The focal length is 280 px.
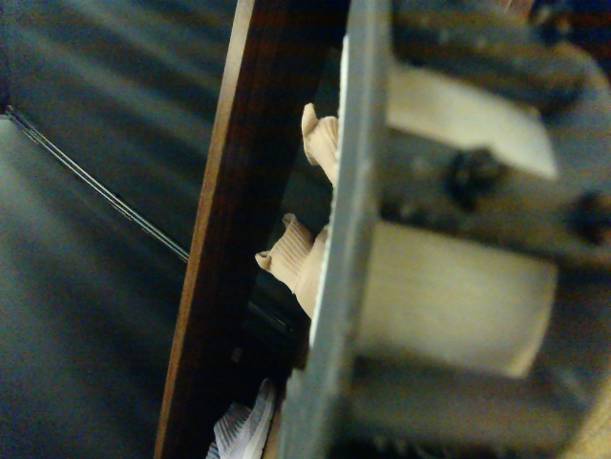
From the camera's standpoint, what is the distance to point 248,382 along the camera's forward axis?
1.085ft
